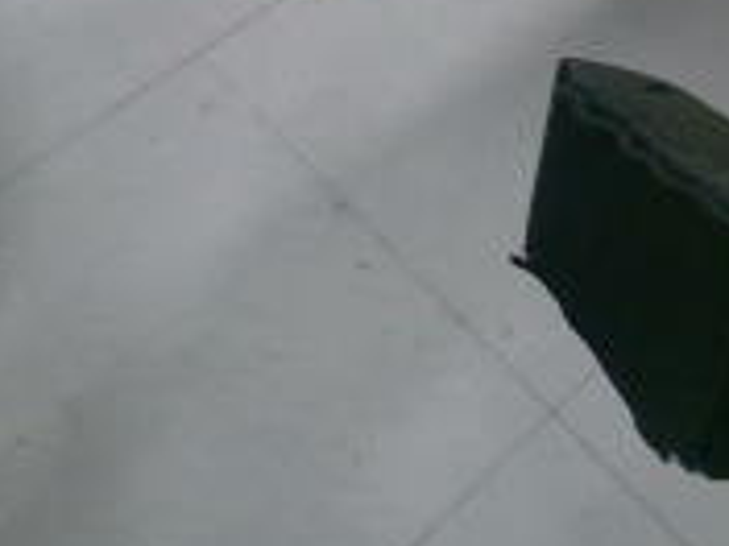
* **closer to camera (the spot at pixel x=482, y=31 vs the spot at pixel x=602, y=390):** the spot at pixel x=602, y=390
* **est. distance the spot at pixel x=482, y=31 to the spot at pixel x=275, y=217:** 61 mm
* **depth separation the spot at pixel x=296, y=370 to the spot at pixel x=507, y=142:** 25 mm
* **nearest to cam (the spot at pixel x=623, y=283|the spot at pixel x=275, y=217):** the spot at pixel x=623, y=283
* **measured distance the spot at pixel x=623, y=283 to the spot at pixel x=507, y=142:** 81 mm
